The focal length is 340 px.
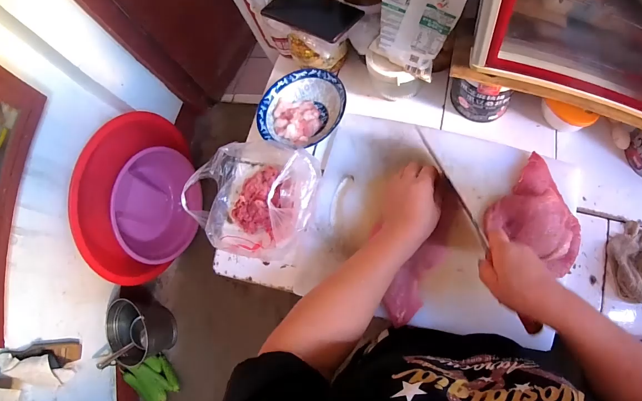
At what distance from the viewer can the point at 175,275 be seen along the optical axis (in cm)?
166.0

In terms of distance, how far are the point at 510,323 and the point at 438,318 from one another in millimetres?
104

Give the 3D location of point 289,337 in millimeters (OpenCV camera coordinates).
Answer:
(-39, 142, 342)

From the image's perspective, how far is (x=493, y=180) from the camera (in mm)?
462

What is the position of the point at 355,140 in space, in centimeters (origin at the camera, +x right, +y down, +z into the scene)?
(5.3, -9.5, 53.7)

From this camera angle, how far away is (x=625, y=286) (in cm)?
35.6

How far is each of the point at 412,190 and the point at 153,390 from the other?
172.8 centimetres

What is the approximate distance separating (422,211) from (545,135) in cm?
28.5

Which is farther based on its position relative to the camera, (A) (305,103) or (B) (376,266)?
(A) (305,103)

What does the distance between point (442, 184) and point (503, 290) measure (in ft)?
0.63

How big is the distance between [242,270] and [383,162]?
28.7 centimetres

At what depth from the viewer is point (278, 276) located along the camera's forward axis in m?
0.53

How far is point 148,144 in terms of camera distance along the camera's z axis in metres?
1.52

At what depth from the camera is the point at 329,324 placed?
14.15 inches

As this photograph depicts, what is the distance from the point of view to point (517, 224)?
0.41m

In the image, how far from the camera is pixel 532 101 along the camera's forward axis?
0.50m

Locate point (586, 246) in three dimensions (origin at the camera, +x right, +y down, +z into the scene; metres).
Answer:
(0.413, 0.067, 0.415)

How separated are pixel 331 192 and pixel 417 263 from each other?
0.552ft

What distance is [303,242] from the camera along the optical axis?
1.714 feet
